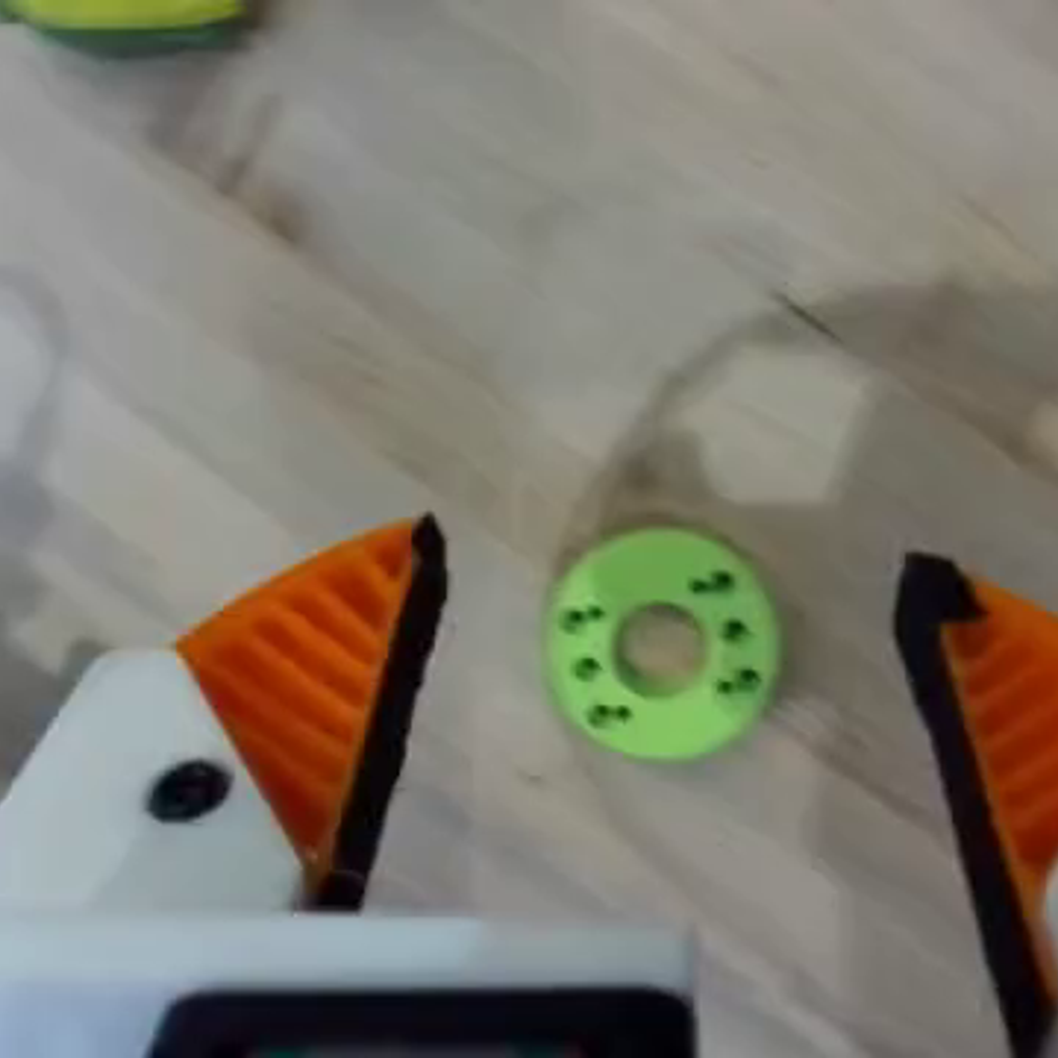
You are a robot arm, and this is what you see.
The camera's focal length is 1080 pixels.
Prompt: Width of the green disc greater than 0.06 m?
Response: Yes.

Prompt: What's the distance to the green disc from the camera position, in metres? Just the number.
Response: 0.396

